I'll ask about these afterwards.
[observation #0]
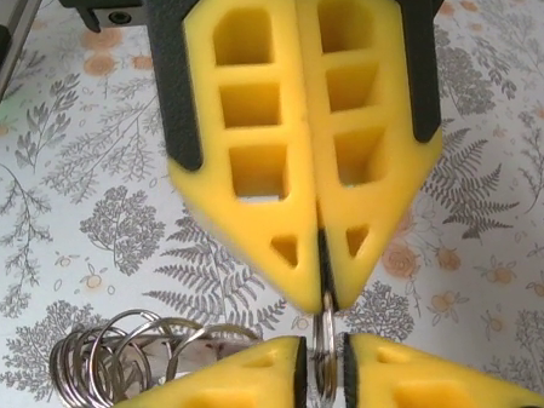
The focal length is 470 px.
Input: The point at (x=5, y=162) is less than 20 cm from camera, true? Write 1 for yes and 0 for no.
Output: 0
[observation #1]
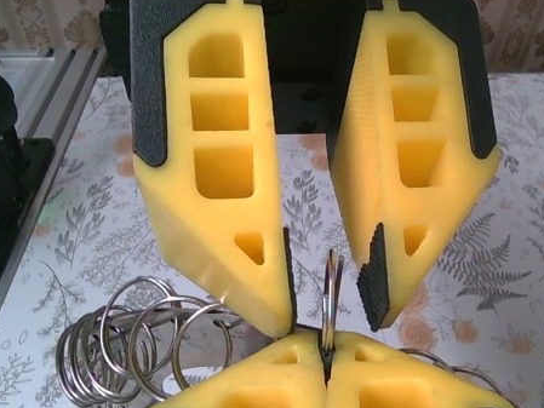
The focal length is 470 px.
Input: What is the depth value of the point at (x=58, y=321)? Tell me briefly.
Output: Somewhere near 38.3 cm.
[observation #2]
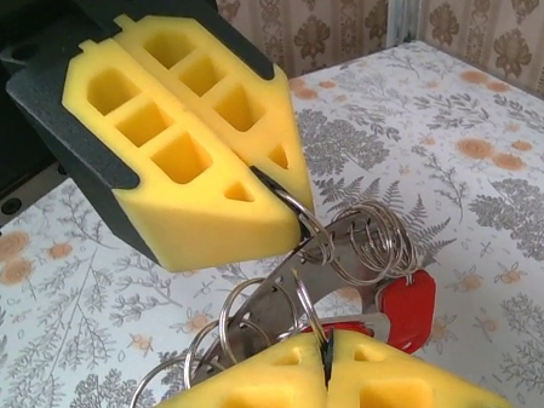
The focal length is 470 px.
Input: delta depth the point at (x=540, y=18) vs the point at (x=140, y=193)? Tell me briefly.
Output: Approximately 48.8 cm.
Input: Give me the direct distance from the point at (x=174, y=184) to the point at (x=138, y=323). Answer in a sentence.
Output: I get 31.8 cm.
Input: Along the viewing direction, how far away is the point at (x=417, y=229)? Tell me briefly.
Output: About 43.7 cm.
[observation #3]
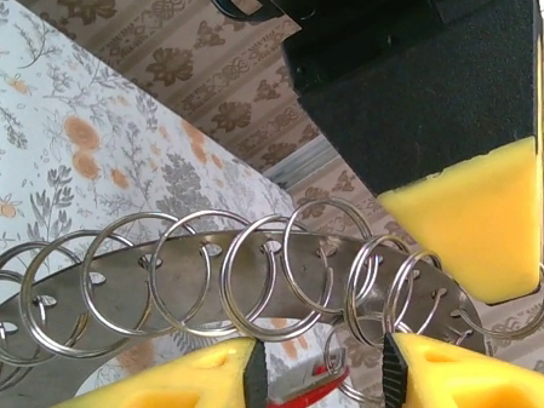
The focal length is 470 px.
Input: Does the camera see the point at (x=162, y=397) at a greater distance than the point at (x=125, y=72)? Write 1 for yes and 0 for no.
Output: 0
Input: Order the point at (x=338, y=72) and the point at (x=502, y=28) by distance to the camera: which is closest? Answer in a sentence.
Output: The point at (x=502, y=28) sits closer.
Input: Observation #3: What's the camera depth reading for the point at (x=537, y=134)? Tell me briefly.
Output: About 8.9 cm.
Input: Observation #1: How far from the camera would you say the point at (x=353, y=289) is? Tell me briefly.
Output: 39.7 cm.
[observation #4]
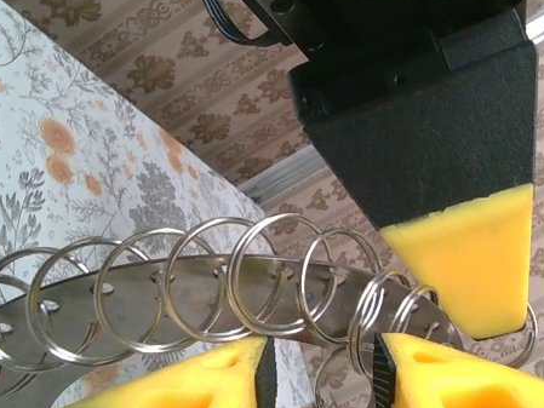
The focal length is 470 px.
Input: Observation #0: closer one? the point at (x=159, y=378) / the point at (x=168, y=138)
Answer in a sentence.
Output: The point at (x=168, y=138) is nearer the lens.
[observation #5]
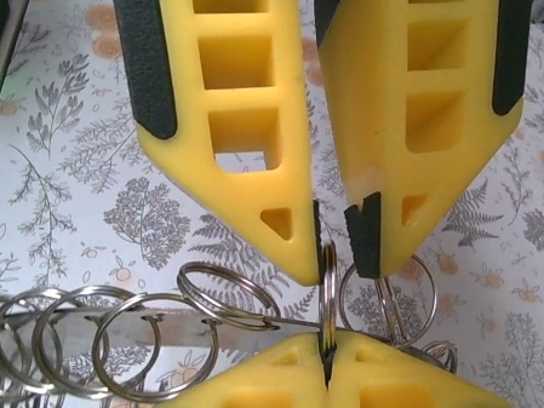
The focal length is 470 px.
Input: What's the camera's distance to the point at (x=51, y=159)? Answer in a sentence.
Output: I'd estimate 36.5 cm.
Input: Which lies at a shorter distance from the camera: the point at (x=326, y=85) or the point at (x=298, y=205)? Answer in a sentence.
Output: The point at (x=298, y=205) is nearer.
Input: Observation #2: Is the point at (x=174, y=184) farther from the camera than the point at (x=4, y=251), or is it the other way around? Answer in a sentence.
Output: That would be the point at (x=4, y=251).
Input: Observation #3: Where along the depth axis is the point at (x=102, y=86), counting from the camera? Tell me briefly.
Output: 55.3 cm.
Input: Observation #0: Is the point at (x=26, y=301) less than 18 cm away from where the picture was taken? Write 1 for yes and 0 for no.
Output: 0
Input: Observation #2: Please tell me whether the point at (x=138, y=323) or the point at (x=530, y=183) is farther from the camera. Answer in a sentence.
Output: The more distant is the point at (x=530, y=183).
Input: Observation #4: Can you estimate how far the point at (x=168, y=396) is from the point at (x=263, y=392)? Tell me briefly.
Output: roughly 1.8 cm
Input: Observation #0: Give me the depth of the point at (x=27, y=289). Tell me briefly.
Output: 33.0 cm.
